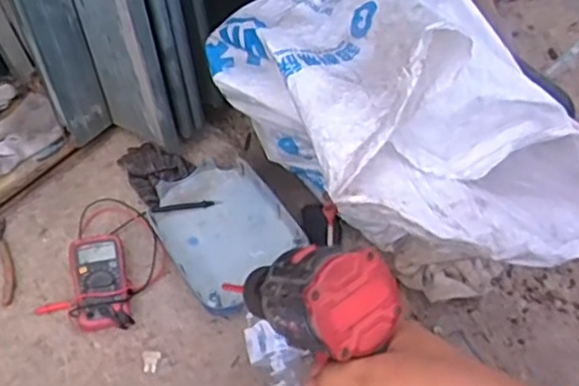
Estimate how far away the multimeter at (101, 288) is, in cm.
95.0
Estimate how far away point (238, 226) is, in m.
0.957
